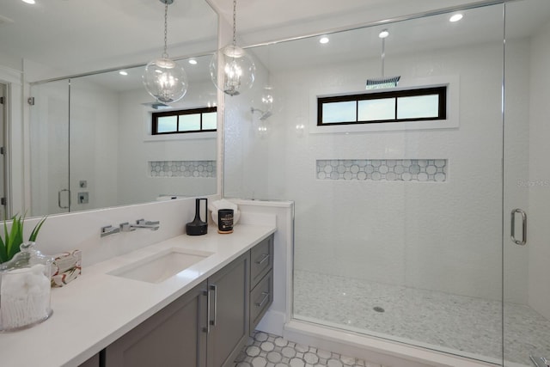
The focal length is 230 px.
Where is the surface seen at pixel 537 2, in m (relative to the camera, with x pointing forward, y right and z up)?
(1.69, 1.94, 1.34)

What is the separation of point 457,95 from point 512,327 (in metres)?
2.03

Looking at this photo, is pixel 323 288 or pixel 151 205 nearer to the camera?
pixel 151 205

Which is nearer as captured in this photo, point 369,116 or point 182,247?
point 182,247

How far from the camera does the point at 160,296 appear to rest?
77 cm

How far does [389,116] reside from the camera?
2.50m

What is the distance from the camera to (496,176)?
2.11m

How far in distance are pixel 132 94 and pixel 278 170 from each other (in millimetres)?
1685

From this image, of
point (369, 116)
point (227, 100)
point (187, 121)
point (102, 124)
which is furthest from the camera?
point (369, 116)

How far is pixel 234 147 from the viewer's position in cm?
226

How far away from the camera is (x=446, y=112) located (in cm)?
231

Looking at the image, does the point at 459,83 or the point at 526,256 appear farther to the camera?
the point at 459,83

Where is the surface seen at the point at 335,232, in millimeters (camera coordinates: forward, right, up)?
(2660, 706, -571)

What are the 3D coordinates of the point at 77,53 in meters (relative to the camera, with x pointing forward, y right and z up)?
(1.03, -0.89, 0.58)

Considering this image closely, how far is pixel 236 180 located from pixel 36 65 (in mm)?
1558

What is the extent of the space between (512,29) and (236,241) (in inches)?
109

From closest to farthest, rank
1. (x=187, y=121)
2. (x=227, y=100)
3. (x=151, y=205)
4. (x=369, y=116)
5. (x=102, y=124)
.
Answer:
(x=102, y=124)
(x=151, y=205)
(x=187, y=121)
(x=227, y=100)
(x=369, y=116)

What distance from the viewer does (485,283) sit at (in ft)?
7.27

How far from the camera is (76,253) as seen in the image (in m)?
0.91

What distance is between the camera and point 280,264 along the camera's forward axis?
6.03 feet

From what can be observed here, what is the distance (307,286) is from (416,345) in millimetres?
1032

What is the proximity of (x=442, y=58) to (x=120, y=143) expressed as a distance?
291cm

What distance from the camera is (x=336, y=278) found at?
2609 millimetres
